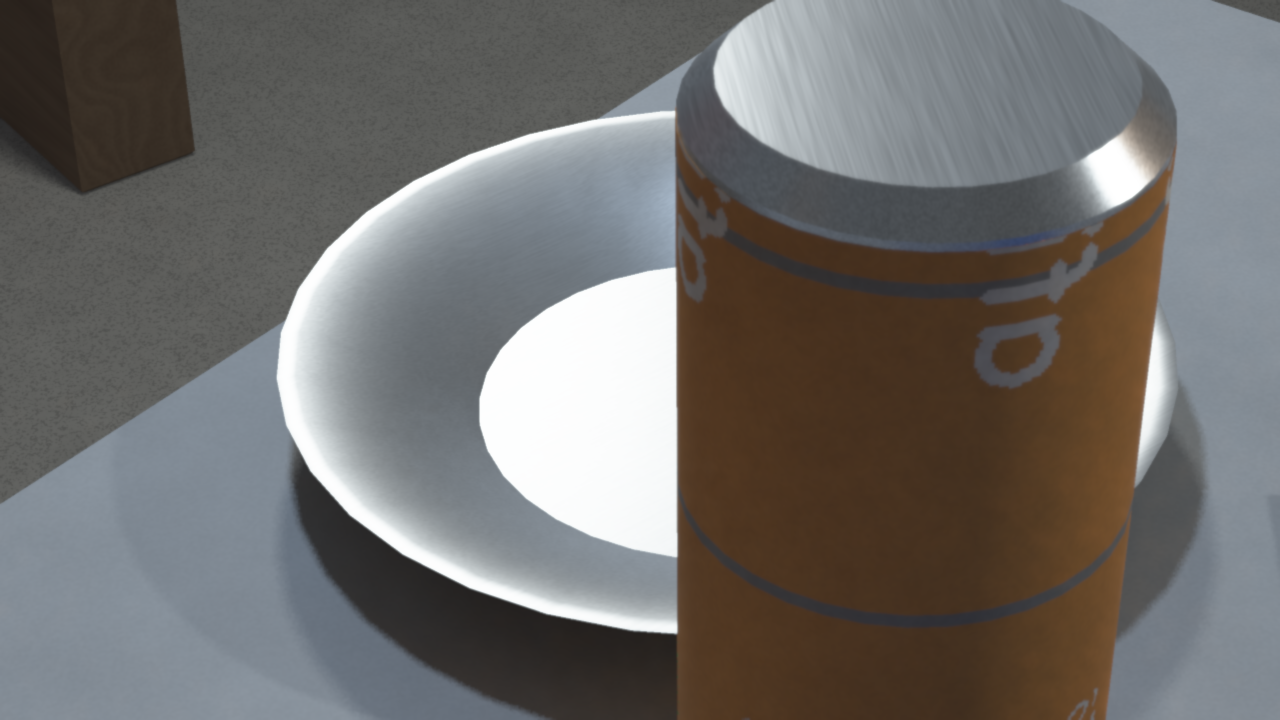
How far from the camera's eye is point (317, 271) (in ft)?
1.520

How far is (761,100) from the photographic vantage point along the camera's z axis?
279 millimetres

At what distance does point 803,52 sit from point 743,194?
2.3 centimetres

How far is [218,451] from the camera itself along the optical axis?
1.479 ft

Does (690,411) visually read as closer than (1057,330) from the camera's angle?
No

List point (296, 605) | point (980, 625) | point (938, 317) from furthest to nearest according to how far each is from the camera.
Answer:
point (296, 605)
point (980, 625)
point (938, 317)

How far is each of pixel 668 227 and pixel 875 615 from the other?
0.672ft

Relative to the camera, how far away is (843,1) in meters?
0.296

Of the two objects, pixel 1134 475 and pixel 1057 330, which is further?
pixel 1134 475

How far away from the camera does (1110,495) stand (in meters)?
0.296

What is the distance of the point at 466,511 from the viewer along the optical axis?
41.9 cm

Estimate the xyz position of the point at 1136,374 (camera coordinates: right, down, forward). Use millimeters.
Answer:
(54, 2, 290)

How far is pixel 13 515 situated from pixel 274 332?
6.3cm

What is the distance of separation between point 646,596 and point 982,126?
0.464 feet

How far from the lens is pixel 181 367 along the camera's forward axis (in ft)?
6.300

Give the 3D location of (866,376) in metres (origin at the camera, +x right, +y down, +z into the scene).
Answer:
(0.023, 0.002, 0.275)

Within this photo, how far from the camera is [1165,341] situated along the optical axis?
0.444 meters

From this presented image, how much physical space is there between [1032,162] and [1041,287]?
13mm

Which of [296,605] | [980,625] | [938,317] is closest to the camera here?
[938,317]

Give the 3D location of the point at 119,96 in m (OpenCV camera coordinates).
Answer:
(-0.403, -0.204, 2.083)

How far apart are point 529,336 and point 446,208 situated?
0.101 ft

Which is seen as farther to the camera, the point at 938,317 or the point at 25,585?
the point at 25,585

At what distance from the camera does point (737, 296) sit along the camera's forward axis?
0.279 metres
